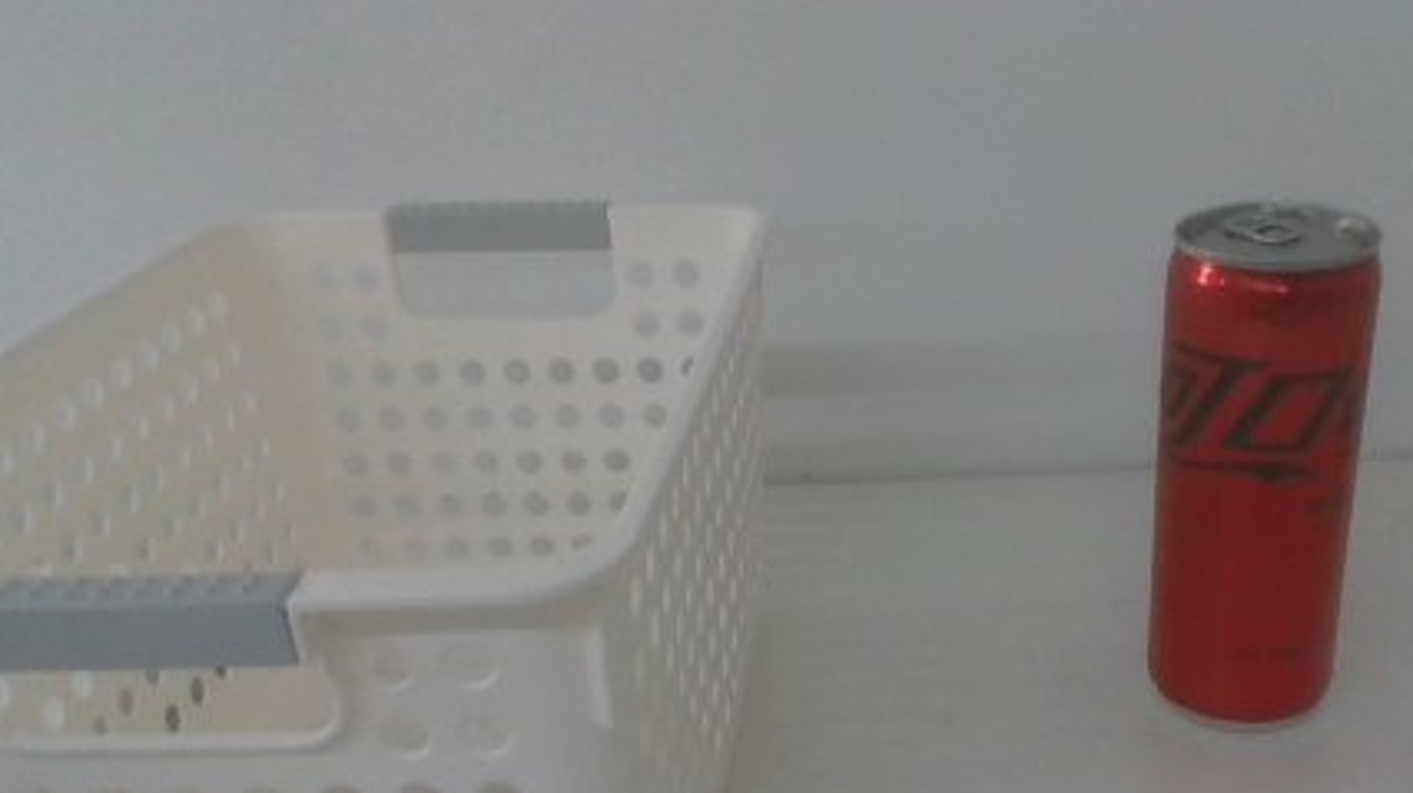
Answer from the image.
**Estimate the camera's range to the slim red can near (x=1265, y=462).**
16.1 inches

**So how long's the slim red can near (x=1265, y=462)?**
6.0 inches

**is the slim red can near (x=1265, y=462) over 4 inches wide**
no

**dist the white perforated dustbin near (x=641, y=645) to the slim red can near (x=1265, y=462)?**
7.4 inches

